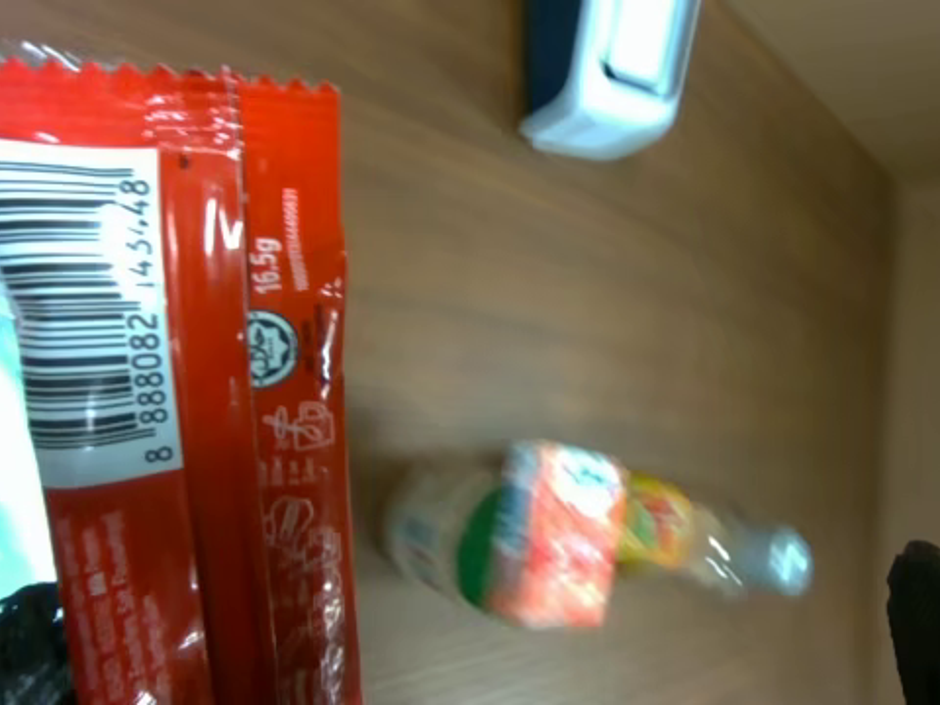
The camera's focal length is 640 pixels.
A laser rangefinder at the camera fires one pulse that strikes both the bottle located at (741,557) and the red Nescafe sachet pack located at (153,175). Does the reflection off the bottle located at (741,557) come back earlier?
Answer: no
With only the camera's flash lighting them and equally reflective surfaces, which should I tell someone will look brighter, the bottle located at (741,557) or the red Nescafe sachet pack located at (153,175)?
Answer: the red Nescafe sachet pack
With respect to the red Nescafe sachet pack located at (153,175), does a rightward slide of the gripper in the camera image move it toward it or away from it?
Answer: away from it
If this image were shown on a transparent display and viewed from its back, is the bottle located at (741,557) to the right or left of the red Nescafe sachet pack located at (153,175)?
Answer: left
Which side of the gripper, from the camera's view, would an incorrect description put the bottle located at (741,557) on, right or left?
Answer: left
